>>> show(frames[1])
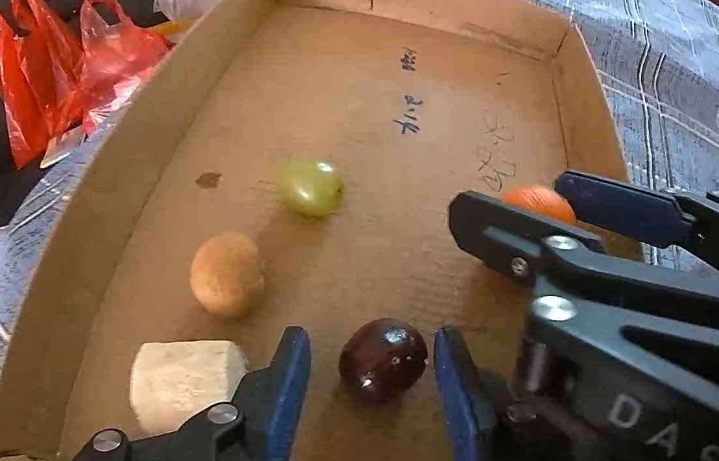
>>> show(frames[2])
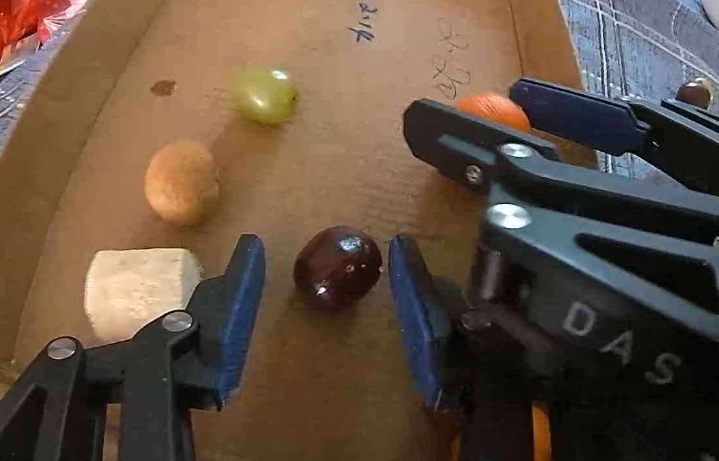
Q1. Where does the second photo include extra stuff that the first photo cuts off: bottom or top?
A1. bottom

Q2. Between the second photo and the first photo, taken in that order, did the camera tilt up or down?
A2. up

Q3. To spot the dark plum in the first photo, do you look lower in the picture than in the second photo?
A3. yes

